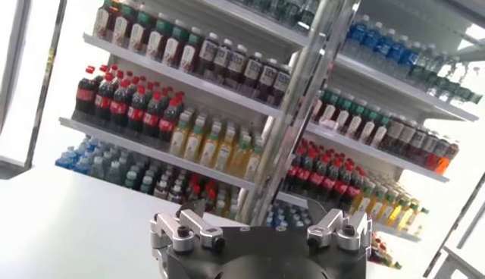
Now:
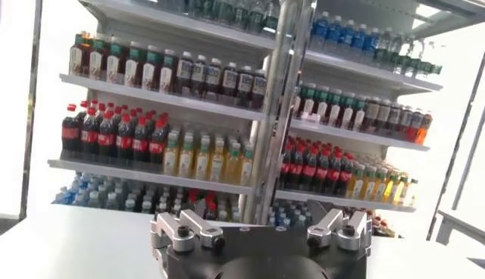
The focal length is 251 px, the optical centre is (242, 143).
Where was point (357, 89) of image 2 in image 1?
[383, 104]
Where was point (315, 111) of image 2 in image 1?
[335, 119]
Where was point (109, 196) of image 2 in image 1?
[112, 165]
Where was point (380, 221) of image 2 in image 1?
[380, 243]
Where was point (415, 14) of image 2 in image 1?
[464, 34]
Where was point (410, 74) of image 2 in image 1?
[445, 98]
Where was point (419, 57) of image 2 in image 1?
[459, 82]
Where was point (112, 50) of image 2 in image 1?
[139, 18]
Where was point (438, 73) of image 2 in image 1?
[476, 102]
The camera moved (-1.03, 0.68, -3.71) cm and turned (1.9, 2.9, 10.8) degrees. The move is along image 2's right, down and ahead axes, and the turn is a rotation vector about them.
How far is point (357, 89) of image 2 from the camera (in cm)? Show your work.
In image 1: (383, 104)
Lens distortion: small
Corrected for the turn = (383, 104) rotated by (-1.9, -2.9, -10.8) degrees = (357, 90)
Shift in y = 90 - 89 = 1 px, too small to triangulate
Depth by eye ~ 161.9 cm
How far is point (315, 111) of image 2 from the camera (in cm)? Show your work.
In image 1: (335, 119)
Lens distortion: small
Corrected for the turn = (335, 119) rotated by (-1.9, -2.9, -10.8) degrees = (315, 112)
Shift in y = 112 - 111 = 1 px, too small to triangulate
Depth by eye ~ 127.1 cm
